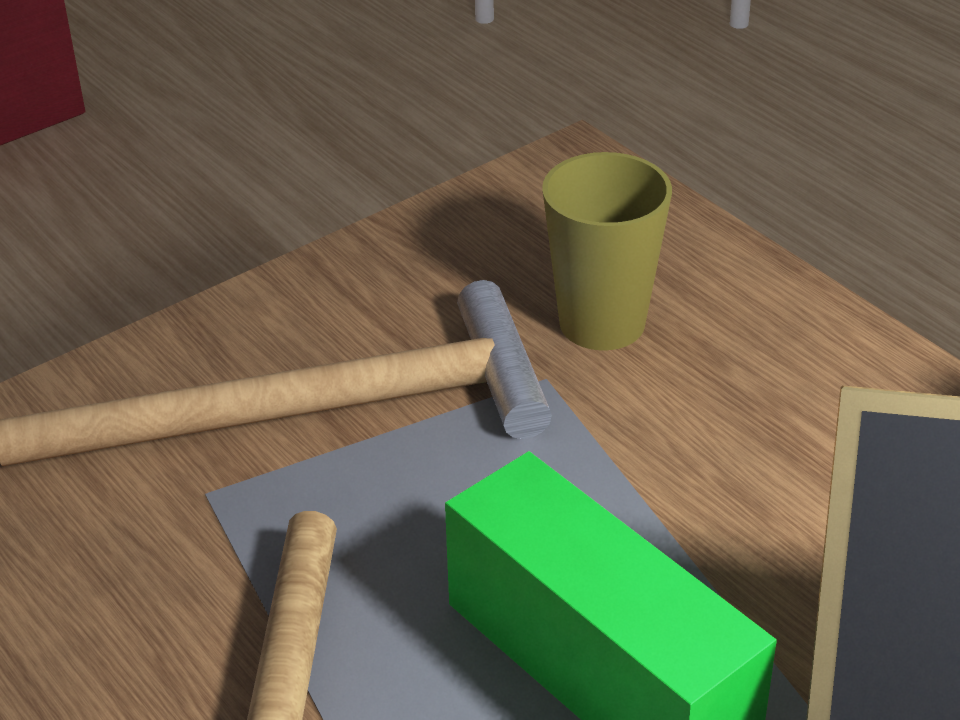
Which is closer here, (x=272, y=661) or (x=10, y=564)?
(x=272, y=661)

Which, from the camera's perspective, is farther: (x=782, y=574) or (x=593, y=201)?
(x=593, y=201)

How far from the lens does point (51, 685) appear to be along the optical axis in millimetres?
818

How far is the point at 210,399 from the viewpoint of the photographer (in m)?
0.94

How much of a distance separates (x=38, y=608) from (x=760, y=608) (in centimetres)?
35.6

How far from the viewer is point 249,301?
1.04 meters

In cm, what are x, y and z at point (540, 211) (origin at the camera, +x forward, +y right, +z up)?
(110.6, 3.9, 9.5)

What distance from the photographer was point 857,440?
2.327ft

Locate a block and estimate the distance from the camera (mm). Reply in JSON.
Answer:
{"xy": [597, 605], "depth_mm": 754}

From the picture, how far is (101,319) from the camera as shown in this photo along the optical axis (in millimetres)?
2062

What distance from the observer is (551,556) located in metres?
0.78

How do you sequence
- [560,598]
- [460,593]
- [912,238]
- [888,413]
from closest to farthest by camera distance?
[888,413], [560,598], [460,593], [912,238]

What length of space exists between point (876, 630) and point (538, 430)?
272mm

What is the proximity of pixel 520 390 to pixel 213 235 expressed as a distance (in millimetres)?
1318

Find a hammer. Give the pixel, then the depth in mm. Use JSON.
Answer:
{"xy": [304, 391], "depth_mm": 943}

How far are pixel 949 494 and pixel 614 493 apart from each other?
0.24 metres

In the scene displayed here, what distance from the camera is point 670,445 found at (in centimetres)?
93.7

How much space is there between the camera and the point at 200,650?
833 mm

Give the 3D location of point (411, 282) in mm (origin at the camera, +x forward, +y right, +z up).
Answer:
(1052, -42, 47)
